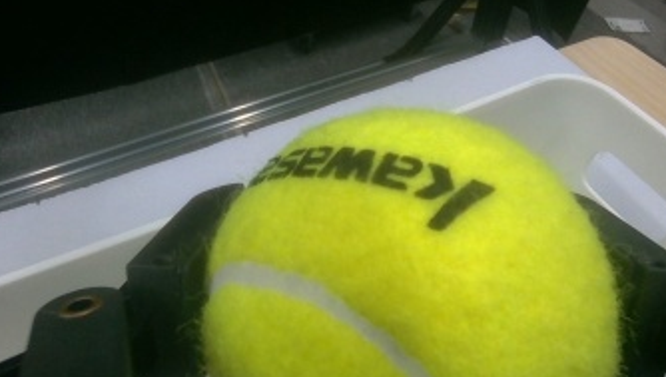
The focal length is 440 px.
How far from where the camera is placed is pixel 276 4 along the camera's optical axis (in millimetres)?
1124

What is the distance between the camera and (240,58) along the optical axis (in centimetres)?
136.3

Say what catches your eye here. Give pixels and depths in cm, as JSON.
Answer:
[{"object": "white bin", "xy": [627, 132], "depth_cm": 16.4}]

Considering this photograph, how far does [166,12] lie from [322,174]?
1122mm

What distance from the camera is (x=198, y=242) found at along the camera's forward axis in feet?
0.248

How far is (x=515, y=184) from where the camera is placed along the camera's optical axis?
0.057m

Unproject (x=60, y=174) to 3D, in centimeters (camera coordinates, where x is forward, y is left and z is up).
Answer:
(109.4, 67.5, 3.5)

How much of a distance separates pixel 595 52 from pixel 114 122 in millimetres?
1194

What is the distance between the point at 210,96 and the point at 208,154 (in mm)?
1077

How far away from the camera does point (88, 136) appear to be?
1192 millimetres

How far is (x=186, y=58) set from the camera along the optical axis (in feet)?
3.780

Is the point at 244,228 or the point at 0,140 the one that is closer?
the point at 244,228

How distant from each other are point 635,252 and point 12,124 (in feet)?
4.897

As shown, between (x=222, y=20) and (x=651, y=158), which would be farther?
(x=222, y=20)

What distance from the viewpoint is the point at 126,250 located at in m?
0.134

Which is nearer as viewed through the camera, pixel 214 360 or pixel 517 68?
pixel 214 360

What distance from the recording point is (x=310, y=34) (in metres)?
1.347

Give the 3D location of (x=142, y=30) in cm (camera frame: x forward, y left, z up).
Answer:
(104.1, 45.4, 37.7)
